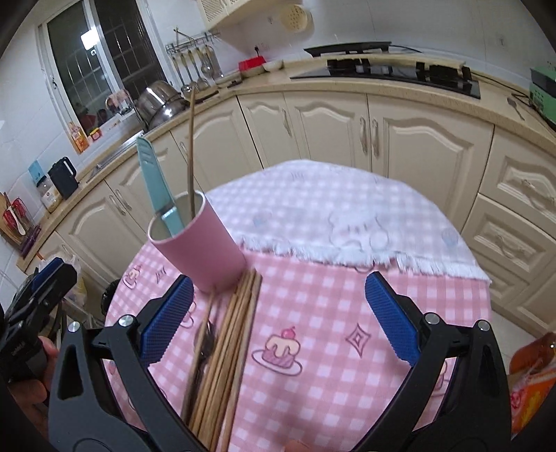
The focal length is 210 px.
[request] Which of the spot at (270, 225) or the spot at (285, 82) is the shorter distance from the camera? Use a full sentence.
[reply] Looking at the spot at (270, 225) and the spot at (285, 82), what sits nearer the lens is the spot at (270, 225).
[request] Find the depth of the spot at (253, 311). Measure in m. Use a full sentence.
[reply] The range from the camera to the spot at (253, 311) is 0.22 m.
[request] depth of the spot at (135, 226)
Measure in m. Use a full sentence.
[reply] The spot at (135, 226) has a depth from the camera of 0.99 m.
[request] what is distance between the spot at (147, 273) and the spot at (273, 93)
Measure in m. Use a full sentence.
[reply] The actual distance between the spot at (147, 273) and the spot at (273, 93) is close to 0.88 m.
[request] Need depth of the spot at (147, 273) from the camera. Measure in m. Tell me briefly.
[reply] The depth of the spot at (147, 273) is 0.31 m.
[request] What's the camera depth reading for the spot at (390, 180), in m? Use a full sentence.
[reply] In this image, the depth of the spot at (390, 180) is roughly 0.31 m.
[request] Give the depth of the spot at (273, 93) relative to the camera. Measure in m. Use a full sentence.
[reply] Looking through the camera, the spot at (273, 93) is about 0.87 m away.
